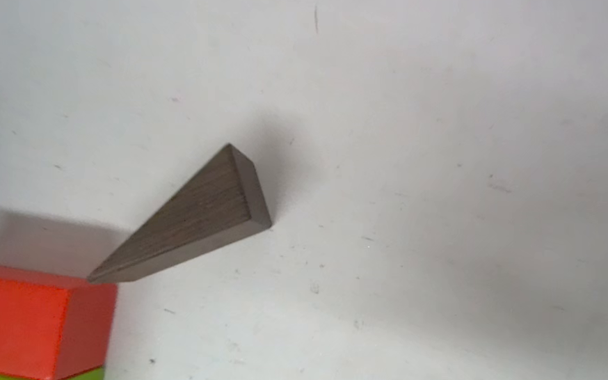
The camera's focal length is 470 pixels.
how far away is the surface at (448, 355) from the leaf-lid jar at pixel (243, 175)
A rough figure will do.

I can't answer that: there isn't a leaf-lid jar in the photo.

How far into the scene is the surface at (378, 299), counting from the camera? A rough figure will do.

17 centimeters.

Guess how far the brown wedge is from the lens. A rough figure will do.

16 centimeters.

